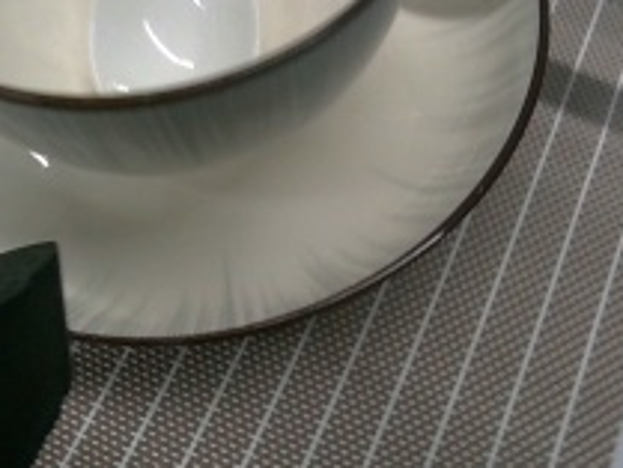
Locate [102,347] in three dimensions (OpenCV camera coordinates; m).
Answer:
(-0.052, 0.028, 0.160)

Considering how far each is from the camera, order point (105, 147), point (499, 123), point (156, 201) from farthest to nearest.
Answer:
point (156, 201) > point (499, 123) > point (105, 147)

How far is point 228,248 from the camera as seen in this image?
0.524 feet

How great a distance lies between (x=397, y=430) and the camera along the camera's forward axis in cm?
15.3

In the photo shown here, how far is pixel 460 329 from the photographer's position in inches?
6.36

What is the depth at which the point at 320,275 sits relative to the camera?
0.14 meters

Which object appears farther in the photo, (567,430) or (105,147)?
(567,430)

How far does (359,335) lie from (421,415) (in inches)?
0.94

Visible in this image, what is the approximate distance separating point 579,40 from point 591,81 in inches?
0.57

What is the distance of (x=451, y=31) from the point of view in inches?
7.07

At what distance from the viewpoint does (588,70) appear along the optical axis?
0.19 metres

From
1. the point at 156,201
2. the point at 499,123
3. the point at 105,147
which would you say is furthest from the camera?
the point at 156,201

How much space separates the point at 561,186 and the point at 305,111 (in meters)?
0.08

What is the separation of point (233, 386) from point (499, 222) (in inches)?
3.16

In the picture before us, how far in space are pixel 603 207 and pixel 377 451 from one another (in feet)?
0.29

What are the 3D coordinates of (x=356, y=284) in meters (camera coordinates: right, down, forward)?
(0.009, 0.010, 0.131)

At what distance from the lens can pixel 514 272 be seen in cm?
16.7

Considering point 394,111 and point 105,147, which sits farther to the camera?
point 394,111

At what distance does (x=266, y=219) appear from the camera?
16.4 cm

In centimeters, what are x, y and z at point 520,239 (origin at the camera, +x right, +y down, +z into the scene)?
(5.4, 0.1, 17.0)

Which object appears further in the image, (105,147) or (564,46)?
(564,46)

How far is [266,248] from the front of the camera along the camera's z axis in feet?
0.52

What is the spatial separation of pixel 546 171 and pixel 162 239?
0.341 feet
